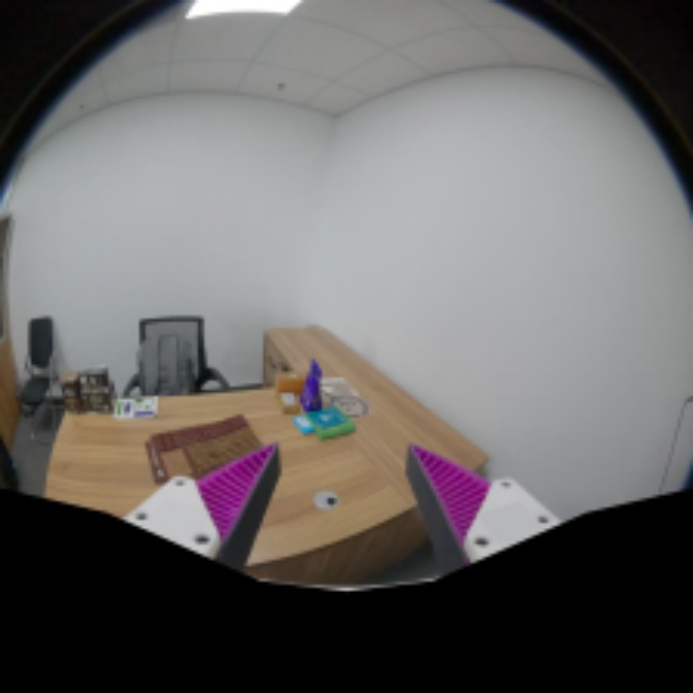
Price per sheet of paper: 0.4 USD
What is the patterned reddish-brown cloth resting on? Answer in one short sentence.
The cloth is resting on the wooden desk.
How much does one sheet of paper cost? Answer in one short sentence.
One sheet of paper costs 0.4 USD.
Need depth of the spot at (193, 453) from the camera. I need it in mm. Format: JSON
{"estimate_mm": 660}
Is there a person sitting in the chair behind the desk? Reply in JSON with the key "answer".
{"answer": "no"}
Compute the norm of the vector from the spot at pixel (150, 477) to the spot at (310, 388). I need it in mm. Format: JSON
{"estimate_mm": 669}
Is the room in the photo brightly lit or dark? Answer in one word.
Bright
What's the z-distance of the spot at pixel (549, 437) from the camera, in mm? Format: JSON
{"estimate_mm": 747}
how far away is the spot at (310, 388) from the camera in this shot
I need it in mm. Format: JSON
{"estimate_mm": 1010}
